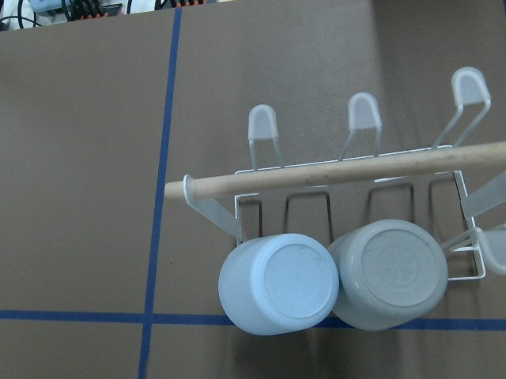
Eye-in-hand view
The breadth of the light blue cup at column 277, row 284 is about 5.7 cm.
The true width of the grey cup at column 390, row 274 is 6.0 cm.
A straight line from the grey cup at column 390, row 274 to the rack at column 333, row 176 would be 6.4 cm long.
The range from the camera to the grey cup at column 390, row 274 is 20.7 cm.
